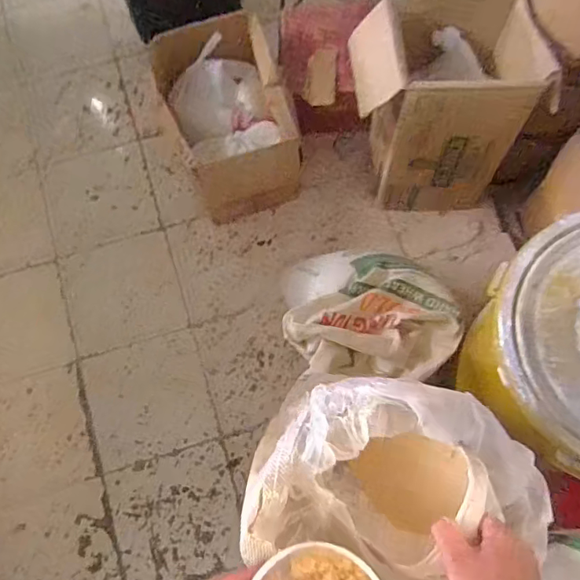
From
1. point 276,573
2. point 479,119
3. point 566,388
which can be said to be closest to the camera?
point 276,573

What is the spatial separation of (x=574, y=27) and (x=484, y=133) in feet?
0.82

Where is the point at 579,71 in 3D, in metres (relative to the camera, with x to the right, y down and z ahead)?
(0.603, -0.447, 1.133)

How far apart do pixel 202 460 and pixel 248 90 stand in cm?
98.7

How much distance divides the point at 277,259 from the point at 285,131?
334 millimetres

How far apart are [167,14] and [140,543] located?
4.680ft

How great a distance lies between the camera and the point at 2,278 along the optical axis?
1472 millimetres

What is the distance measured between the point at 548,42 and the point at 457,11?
0.22 metres

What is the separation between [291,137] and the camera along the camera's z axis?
1416mm

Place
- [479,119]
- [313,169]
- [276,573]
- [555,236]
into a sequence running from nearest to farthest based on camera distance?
[276,573]
[555,236]
[479,119]
[313,169]

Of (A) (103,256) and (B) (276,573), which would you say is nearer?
(B) (276,573)

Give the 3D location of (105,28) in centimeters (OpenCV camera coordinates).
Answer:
(-57.9, -81.2, 175.4)

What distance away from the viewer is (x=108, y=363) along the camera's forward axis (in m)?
1.38

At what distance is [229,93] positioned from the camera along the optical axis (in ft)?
4.86

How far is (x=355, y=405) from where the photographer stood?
546 millimetres

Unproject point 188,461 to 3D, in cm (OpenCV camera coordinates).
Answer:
(-25.5, 43.3, 127.1)

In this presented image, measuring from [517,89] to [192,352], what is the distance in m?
0.97

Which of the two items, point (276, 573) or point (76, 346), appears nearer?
point (276, 573)

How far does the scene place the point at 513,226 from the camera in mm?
1441

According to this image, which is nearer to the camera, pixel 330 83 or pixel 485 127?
pixel 485 127

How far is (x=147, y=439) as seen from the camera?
1306mm

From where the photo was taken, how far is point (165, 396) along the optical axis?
1.34 m

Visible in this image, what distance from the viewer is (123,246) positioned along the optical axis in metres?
1.51
